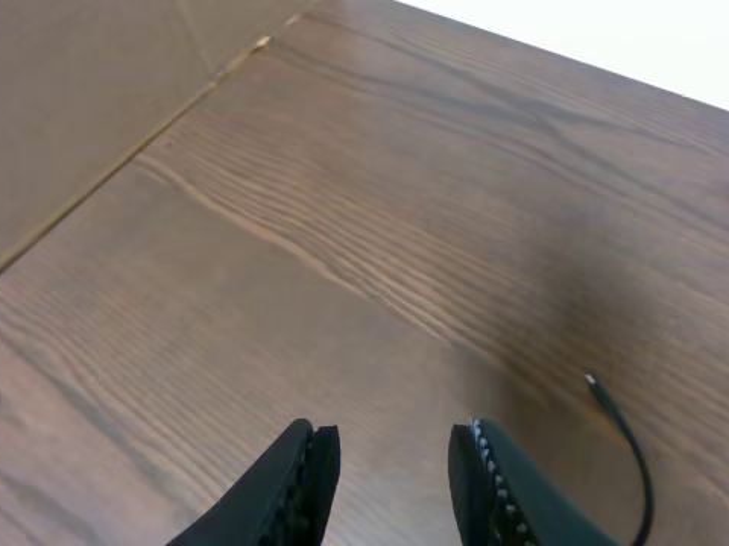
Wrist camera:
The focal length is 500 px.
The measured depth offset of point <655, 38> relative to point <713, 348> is 10.0 cm.
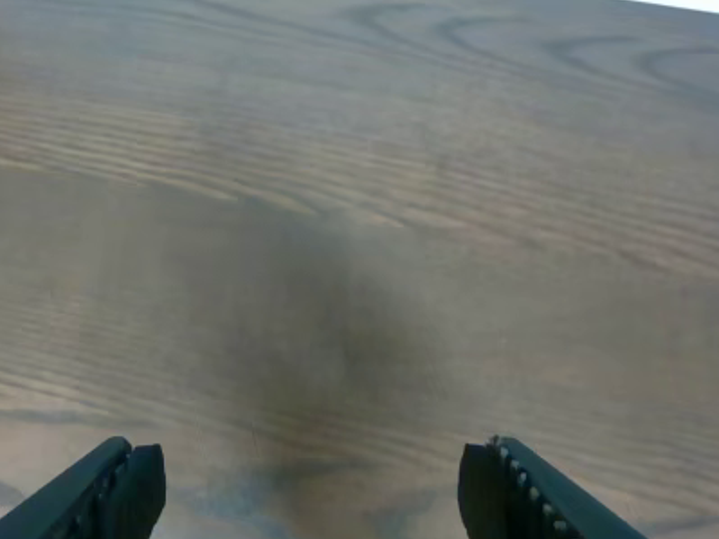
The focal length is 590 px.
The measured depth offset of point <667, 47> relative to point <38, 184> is 18.0 cm.
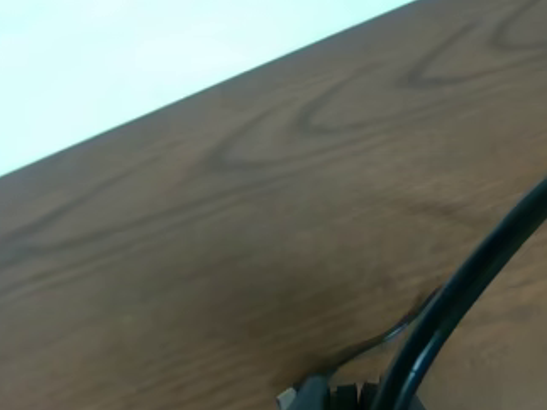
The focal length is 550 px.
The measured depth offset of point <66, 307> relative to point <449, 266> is 8.0 cm.
